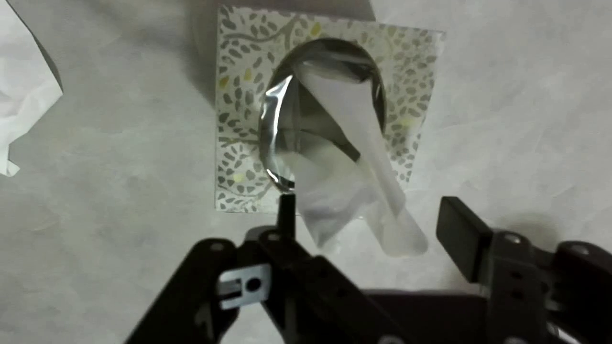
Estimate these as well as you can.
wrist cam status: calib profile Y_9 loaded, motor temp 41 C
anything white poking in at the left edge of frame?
Yes, a white sheet-like piece

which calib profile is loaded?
Calib profile Y_9 is loaded.

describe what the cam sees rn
A black gripper is over a pale surface, facing a leaf-patterned tissue box with white tissue sticking out, and part of a white sheet shows at the left edge.

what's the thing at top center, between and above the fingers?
Patterned tissue box

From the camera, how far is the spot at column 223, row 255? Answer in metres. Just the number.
0.108

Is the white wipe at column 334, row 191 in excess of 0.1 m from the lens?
Yes

